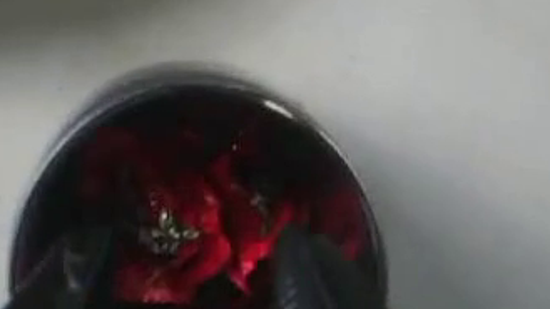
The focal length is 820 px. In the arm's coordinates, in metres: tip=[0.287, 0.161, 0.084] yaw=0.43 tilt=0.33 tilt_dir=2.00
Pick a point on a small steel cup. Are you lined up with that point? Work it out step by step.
Small steel cup: pixel (173, 89)
Spot straight below the gripper: (195, 213)
Error right in the picture: about -0.005 m
Error up in the picture: about 0.027 m
Picture right, in the arm's axes = (cos(yaw), sin(yaw)) = (cos(0.43), sin(0.43)) = (0.909, 0.417)
Picture up, in the arm's axes = (-sin(yaw), cos(yaw)) = (-0.417, 0.909)
Move = error right * picture right + error up * picture up = -0.005 * (0.909, 0.417) + 0.027 * (-0.417, 0.909) = (-0.016, 0.022) m
New position = tip + move = (0.287, 0.161) + (-0.016, 0.022) = (0.271, 0.183) m
Distance to move = sqrt((-0.016)^2 + 0.022^2) = 0.027 m
Lined up (within 0.02 m)? 0.027 >= 0.02, so no
